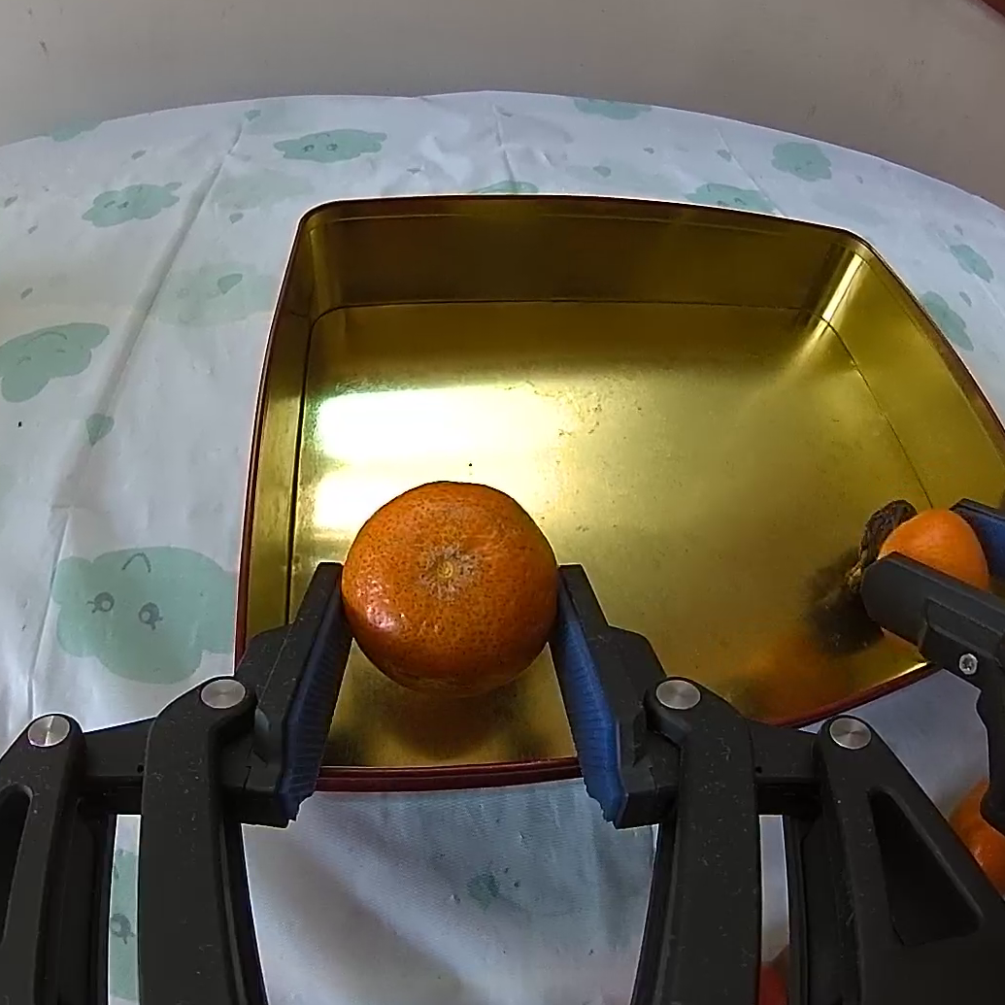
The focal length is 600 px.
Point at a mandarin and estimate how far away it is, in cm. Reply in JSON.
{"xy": [449, 586], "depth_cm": 9.9}
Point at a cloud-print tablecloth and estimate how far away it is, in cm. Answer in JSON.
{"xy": [54, 371], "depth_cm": 20.9}
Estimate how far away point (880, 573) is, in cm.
11.2
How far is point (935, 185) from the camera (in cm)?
39.6
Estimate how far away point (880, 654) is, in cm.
14.6
